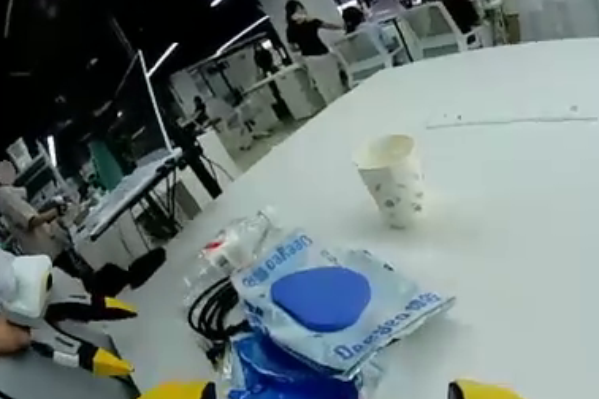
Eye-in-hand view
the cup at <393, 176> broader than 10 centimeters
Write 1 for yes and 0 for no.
0
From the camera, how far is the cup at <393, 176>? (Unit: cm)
30.6 centimeters
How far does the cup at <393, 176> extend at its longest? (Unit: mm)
102 millimeters
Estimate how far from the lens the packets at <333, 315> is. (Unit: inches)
9.6 inches
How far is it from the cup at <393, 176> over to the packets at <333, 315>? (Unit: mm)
143 millimeters
